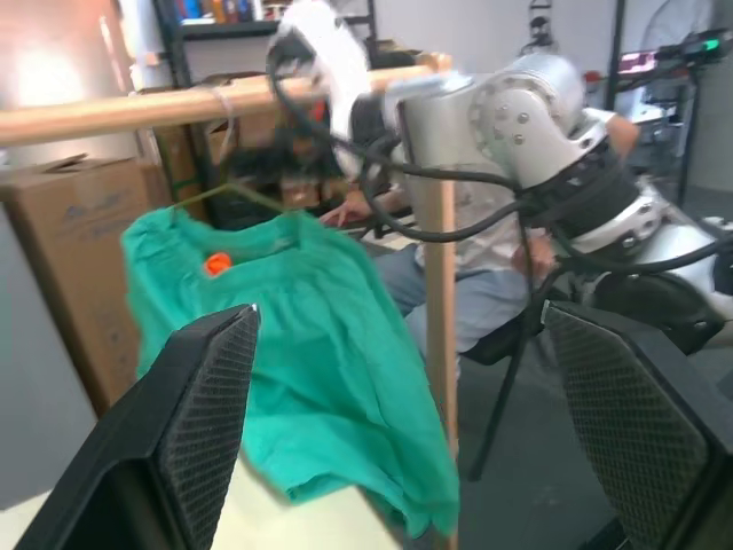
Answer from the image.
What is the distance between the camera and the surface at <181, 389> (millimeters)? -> 66
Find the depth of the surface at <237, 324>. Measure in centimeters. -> 9.0
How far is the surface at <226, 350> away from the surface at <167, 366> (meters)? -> 0.014
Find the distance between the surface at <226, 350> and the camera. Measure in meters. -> 0.084
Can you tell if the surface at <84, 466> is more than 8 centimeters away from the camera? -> No
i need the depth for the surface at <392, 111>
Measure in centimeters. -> 29.3
